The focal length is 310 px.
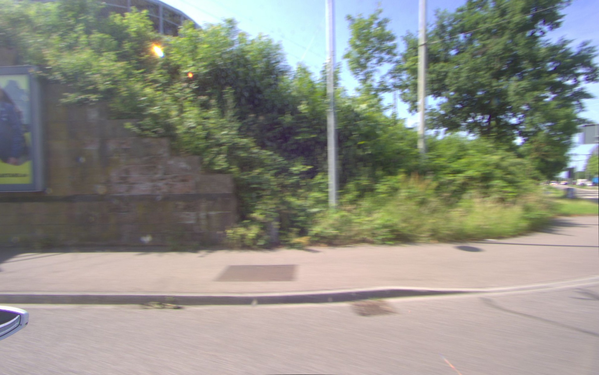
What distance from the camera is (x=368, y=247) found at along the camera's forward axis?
6.92 meters

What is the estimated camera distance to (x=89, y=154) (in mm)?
7405

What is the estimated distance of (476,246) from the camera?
287 inches

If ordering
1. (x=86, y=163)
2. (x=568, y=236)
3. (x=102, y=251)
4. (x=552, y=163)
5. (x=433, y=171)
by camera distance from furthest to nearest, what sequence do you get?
(x=552, y=163), (x=433, y=171), (x=568, y=236), (x=86, y=163), (x=102, y=251)

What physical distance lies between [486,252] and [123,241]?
27.6ft

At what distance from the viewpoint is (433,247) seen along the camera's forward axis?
6954 millimetres

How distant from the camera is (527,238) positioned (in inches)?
331

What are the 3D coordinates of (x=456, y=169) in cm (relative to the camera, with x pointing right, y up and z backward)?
(563, 81, -1096)

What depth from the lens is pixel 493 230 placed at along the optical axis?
27.1ft

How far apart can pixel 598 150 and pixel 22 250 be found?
2091 centimetres

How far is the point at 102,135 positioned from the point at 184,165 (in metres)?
2.12

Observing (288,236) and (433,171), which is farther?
(433,171)

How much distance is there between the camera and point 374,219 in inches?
296

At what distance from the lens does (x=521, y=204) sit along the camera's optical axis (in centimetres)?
943

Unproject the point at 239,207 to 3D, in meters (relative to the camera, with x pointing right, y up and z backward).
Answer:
(-1.49, -0.34, -7.54)

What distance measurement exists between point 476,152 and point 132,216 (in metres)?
11.5

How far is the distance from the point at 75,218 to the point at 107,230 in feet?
2.81

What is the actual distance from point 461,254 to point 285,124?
5775mm

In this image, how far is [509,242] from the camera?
787 cm

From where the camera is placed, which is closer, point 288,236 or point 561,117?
point 288,236

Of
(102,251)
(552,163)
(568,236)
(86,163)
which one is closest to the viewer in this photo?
(102,251)

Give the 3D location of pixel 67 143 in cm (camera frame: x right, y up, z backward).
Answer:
(-566, 115, -745)

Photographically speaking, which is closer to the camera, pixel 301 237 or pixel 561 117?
pixel 301 237
